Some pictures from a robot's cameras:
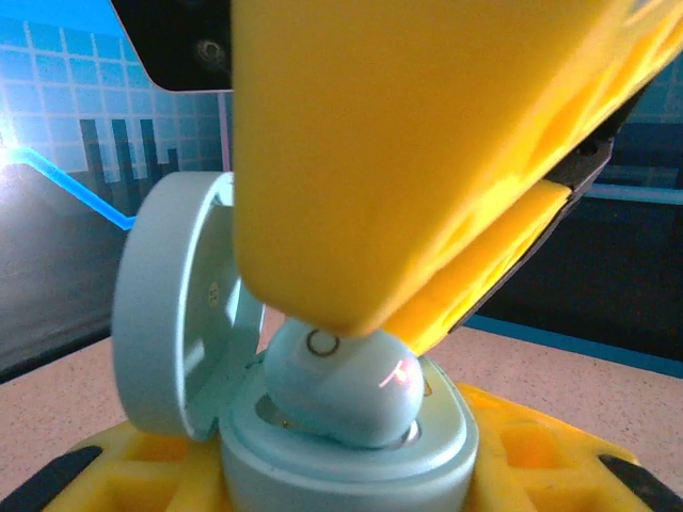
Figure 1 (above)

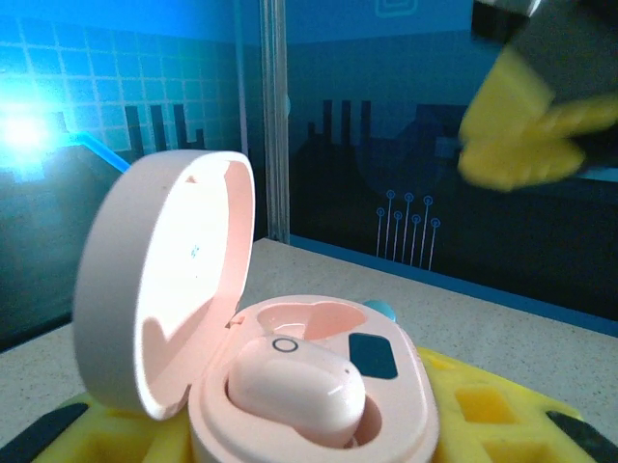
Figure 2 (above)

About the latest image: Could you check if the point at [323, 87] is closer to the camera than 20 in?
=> no
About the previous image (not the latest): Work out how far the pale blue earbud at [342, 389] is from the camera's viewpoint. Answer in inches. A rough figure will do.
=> The pale blue earbud at [342, 389] sits about 2 in away.
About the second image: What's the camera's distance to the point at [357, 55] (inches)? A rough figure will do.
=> The camera is 27 in from the point at [357, 55].
